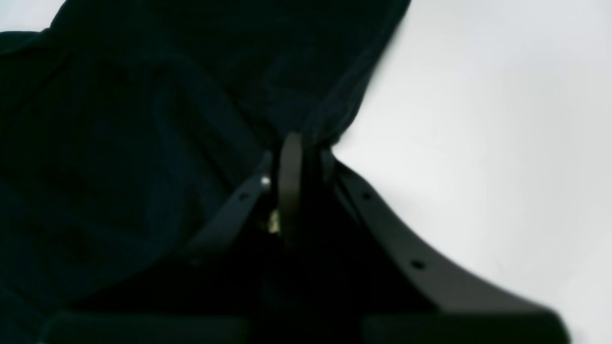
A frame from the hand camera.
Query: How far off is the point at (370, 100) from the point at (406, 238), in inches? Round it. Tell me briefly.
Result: distance from the point at (406, 238) to the point at (370, 100) is roughly 4 inches
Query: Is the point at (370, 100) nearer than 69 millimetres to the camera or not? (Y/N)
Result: N
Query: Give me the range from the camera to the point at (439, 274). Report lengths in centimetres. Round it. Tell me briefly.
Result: Relative to the camera, the point at (439, 274) sits at a depth of 5 centimetres.
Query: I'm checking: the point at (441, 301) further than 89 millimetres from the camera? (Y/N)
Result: N
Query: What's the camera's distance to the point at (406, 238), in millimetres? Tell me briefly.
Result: The point at (406, 238) appears at a camera distance of 65 millimetres.
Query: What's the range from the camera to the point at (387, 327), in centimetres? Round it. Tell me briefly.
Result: Relative to the camera, the point at (387, 327) sits at a depth of 3 centimetres.
